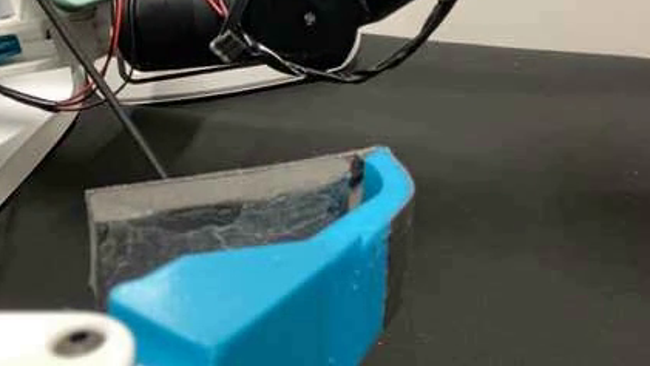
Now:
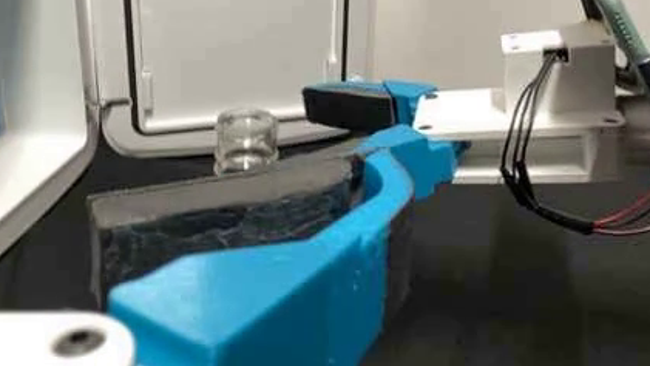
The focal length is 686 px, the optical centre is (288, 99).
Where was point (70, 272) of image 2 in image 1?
[67, 227]
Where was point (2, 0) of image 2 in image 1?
out of view
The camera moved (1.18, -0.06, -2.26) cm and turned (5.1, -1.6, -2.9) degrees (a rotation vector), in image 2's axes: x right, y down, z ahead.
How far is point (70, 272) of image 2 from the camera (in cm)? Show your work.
Match in image 1: (67, 227)
Lens distortion: small
Without the rotation = (67, 227) rotated by (-5.1, 1.6, 2.9) degrees = (76, 279)
Shift in y = 279 - 272 = 7 px, too small to triangulate
Depth by eye ~ 48.2 cm
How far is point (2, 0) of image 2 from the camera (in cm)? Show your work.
Match in image 1: out of view, so can't triangulate
Depth by eye ~ 60.7 cm
